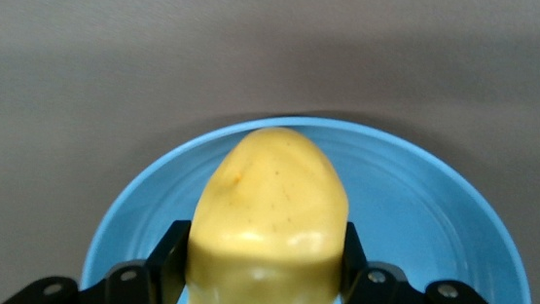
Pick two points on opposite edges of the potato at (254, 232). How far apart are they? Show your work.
Physical span ~ 5.5 cm
Opposite edges: (192, 225), (343, 243)
Span in pixels = sqrt((343 - 192)**2 + (243 - 225)**2) = 152 px
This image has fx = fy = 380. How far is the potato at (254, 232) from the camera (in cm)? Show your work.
Depth = focal length * physical span / span in pixels = 380 * 5.5 / 152 = 13.8 cm
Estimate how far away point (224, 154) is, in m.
0.165
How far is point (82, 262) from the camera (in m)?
0.192
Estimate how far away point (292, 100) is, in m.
0.169
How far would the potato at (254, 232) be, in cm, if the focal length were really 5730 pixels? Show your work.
Depth = focal length * physical span / span in pixels = 5730 * 5.5 / 152 = 207.3 cm
